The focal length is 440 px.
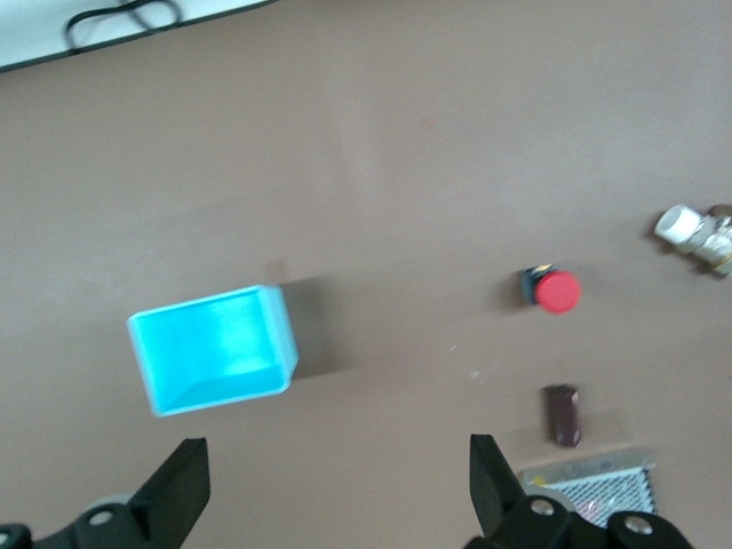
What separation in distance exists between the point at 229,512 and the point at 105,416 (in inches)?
7.52

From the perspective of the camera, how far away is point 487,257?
1.569 ft

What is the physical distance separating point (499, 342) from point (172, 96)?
453 mm

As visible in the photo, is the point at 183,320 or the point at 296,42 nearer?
the point at 296,42

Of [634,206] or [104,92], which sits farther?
[104,92]

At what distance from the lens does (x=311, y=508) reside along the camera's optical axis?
0.526 m

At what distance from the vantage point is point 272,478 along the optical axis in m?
0.527

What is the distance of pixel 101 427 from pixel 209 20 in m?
0.493

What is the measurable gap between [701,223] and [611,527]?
439 mm

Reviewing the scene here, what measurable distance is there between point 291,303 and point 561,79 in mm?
372

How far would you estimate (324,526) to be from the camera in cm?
52.7

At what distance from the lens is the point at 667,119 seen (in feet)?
1.470

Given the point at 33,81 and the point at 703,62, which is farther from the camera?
the point at 33,81

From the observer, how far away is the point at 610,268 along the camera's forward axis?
0.468 meters

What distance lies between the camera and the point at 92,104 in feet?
1.632

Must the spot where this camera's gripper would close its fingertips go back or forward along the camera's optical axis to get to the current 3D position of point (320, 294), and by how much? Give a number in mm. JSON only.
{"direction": "forward", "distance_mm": 334}

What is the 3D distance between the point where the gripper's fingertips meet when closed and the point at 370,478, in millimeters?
391

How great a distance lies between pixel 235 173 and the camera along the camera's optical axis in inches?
19.36

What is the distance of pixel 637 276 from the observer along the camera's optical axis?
1.530 feet

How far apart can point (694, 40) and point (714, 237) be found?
198mm

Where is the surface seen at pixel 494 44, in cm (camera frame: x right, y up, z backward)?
(12.9, 24.3, -45.5)

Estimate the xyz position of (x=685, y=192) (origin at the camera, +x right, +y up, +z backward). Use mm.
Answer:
(327, 90, -454)

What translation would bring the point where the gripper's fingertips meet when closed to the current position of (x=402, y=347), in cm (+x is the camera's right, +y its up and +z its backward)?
(4.7, -1.3, -33.2)

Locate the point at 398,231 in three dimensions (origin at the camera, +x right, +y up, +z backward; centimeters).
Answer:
(3.2, 5.2, -48.3)

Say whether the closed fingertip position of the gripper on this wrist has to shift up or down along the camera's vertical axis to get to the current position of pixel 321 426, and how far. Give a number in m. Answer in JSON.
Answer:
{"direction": "down", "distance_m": 0.108}
